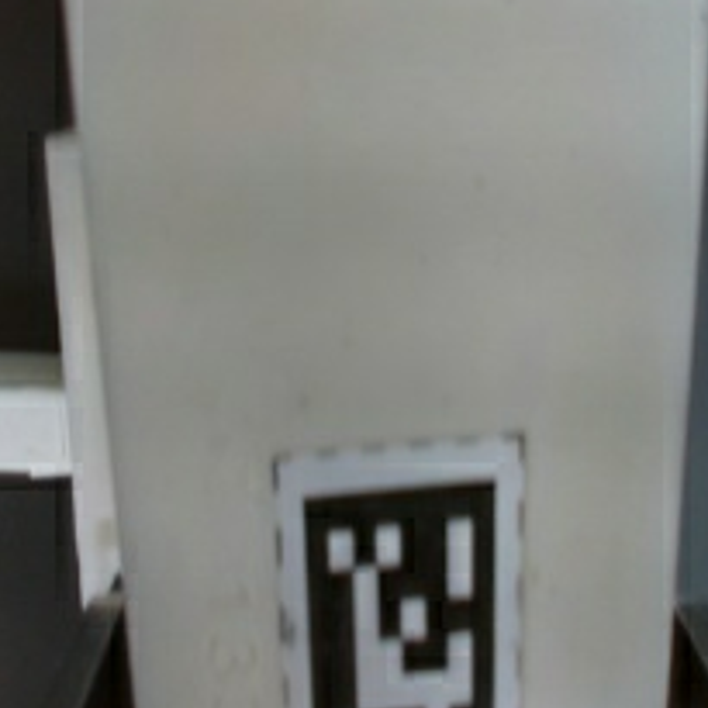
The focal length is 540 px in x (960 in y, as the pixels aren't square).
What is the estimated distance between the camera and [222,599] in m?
0.07

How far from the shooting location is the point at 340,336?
6.2 cm

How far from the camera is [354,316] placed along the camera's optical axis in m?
0.06

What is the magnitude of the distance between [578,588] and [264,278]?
0.04m

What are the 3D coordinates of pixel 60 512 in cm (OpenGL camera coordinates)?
(-13.6, -4.1, -25.7)

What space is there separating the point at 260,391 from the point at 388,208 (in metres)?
0.02

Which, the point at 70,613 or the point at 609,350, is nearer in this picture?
the point at 609,350

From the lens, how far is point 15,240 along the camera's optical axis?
239mm

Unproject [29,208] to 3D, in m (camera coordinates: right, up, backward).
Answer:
(-0.139, 0.035, -0.237)

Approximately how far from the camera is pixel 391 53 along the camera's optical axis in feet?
0.19

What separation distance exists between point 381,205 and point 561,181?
0.02 metres

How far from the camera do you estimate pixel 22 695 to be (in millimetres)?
270

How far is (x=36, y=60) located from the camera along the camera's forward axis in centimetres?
22.7

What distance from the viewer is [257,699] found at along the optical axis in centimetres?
6.9

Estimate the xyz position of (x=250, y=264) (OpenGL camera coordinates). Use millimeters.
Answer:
(-12, 6, -61)

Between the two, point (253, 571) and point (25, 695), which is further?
point (25, 695)

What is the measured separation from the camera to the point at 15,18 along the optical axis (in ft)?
0.74

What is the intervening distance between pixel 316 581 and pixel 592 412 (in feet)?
0.11

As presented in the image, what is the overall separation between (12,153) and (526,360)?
0.792ft

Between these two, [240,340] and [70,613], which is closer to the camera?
[240,340]
